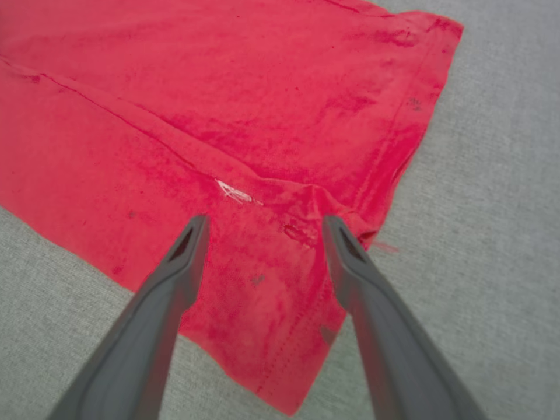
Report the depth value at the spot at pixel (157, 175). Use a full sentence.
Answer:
The estimated depth of the spot at pixel (157, 175) from the camera is 6.1 in.
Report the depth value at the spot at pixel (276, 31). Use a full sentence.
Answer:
The estimated depth of the spot at pixel (276, 31) from the camera is 7.4 in.
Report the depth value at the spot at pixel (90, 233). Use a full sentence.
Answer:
The estimated depth of the spot at pixel (90, 233) from the camera is 5.8 in.
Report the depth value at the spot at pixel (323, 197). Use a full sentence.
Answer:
The estimated depth of the spot at pixel (323, 197) from the camera is 5.9 in.
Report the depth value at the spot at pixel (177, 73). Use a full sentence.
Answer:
The estimated depth of the spot at pixel (177, 73) from the camera is 7.0 in.
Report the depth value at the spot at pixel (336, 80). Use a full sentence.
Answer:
The estimated depth of the spot at pixel (336, 80) from the camera is 7.0 in.
